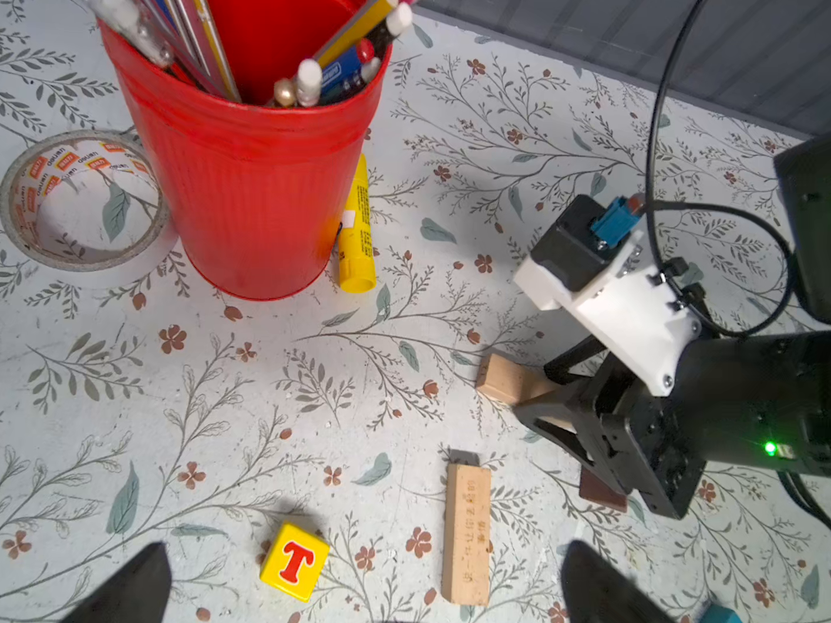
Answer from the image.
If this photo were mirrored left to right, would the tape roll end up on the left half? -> No
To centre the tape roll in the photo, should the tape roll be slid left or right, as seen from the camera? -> Right
